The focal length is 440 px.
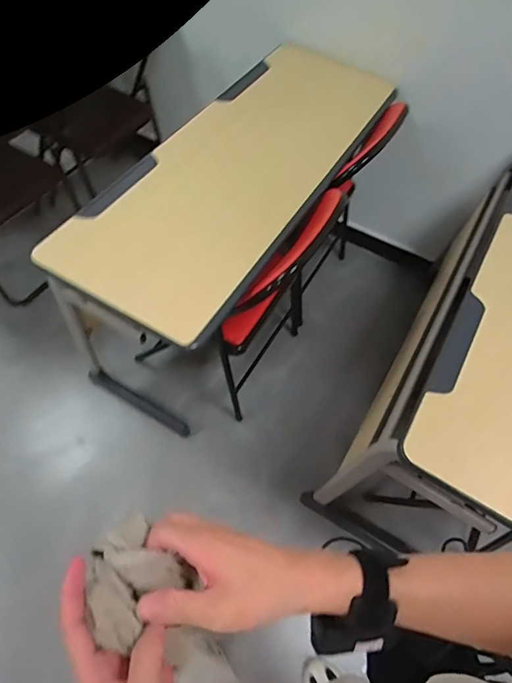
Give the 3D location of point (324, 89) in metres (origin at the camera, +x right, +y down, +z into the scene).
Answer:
(0.237, -0.867, 1.511)

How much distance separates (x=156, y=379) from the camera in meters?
1.63

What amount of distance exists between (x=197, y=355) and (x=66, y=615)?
1.44m

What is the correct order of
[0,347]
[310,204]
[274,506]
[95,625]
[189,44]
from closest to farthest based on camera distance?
[95,625] < [310,204] < [274,506] < [0,347] < [189,44]

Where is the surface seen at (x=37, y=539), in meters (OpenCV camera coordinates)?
(-0.710, 0.643, 1.423)

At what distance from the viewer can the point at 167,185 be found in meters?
1.21

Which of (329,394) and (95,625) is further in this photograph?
(329,394)

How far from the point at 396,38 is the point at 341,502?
5.302 feet

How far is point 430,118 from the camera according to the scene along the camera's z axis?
1.68m

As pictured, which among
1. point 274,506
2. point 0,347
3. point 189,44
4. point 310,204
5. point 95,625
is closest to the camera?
point 95,625

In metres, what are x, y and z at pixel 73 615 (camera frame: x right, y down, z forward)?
(-0.132, 0.198, 0.317)

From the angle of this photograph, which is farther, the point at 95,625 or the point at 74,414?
the point at 74,414

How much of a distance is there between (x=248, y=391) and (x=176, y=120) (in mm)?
1362

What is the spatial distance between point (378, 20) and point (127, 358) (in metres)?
1.49

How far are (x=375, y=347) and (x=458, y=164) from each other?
80.2 centimetres

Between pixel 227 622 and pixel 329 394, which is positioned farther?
pixel 329 394

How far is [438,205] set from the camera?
1900 mm

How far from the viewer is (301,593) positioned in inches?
13.24

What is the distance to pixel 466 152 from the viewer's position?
169.9 cm

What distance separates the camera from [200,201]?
1322 millimetres

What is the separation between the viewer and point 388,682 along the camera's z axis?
50.0cm

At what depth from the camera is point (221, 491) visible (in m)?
1.43

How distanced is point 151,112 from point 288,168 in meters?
0.93
